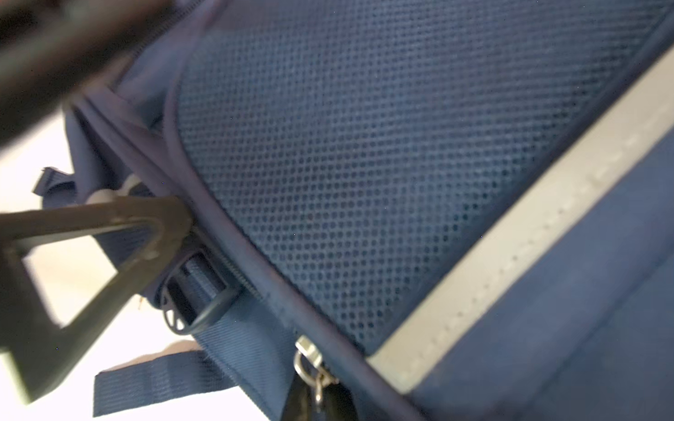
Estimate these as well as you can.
### How far is the point at (294, 130) from where the picture was taken in m? Round it.
0.08 m

### What's the range from the camera to the point at (294, 92) in m? Round it.
0.09 m

### Report the depth value at the point at (488, 151). Report lengths in m. Round it.
0.07 m

